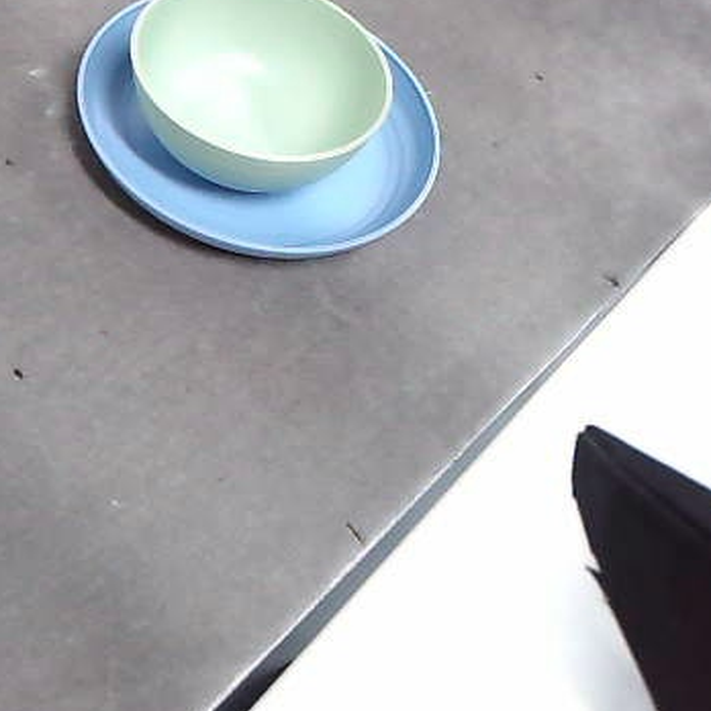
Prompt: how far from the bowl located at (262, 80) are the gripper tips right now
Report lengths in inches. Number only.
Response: 17.2

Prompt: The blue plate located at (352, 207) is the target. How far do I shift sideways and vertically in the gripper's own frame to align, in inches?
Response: 2.4 right, 3.5 down

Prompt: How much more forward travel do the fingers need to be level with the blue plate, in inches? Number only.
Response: 14.2

